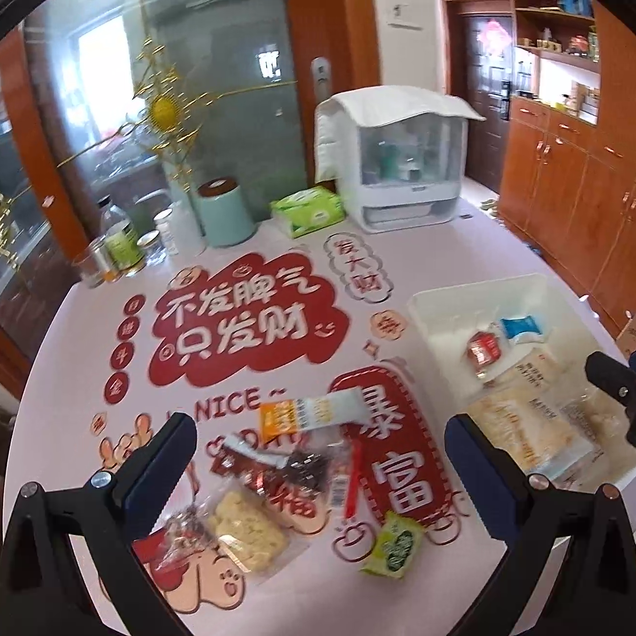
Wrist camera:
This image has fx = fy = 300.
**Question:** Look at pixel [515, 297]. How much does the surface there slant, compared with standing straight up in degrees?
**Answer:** 7

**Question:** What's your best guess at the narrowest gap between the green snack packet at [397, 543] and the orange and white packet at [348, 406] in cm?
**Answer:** 10.1

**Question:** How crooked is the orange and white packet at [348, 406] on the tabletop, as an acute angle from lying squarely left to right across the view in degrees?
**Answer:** 9

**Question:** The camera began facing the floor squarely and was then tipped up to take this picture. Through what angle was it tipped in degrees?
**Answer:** 44

